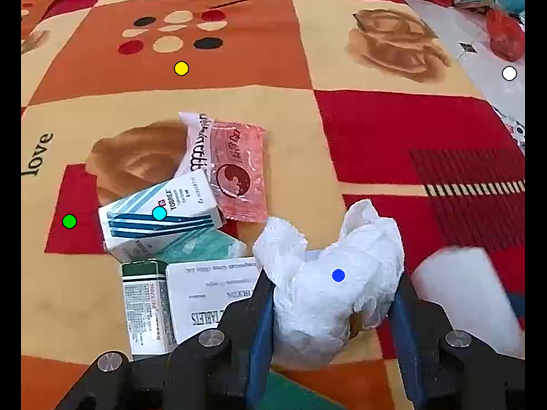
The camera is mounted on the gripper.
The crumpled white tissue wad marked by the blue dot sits 105 mm from the camera.
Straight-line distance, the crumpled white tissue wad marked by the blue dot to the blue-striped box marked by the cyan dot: 123 mm.
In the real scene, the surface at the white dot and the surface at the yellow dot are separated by 1679 mm, point to point.
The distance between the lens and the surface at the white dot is 1338 mm.
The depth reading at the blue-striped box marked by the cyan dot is 192 mm.
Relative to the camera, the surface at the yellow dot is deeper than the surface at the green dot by 107 mm.
